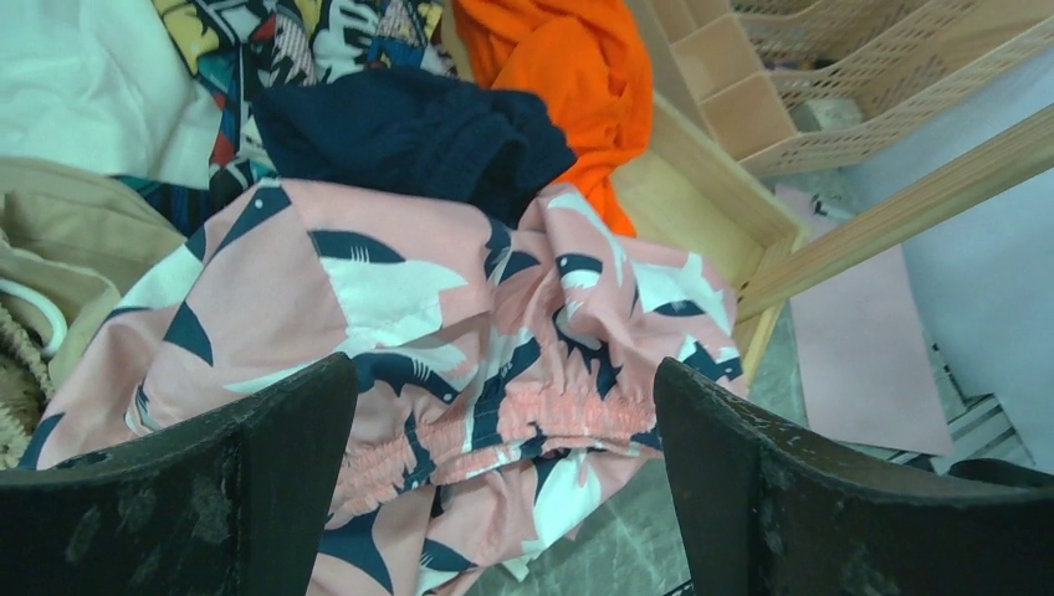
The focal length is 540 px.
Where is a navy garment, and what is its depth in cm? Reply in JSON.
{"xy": [400, 130], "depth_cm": 31.8}
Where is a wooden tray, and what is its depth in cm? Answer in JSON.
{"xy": [700, 207], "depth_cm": 58.9}
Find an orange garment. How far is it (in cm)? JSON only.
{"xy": [558, 49], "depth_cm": 45.9}
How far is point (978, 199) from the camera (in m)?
0.351
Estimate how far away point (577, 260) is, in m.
0.318
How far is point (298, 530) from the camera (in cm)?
11.2
